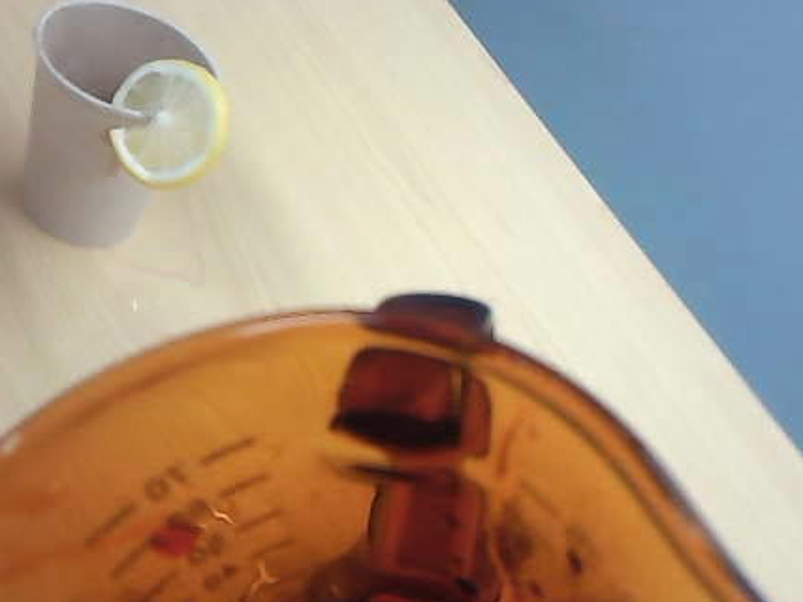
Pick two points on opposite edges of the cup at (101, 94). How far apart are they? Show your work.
Real span ≈ 10.8 cm
Opposite edges: (36, 222), (145, 11)
Span in pixels = √((145 - 36)² + (222 - 11)²) = 237 px
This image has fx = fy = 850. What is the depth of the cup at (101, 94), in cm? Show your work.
Depth = focal length · real span / span in pixels = 850 · 10.8 / 237 = 38.7 cm
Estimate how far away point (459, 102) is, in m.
0.680
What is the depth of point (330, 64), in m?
0.617
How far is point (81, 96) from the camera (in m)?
0.332
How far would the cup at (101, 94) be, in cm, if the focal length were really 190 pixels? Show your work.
Depth = focal length · real span / span in pixels = 190 · 10.8 / 237 = 8.7 cm
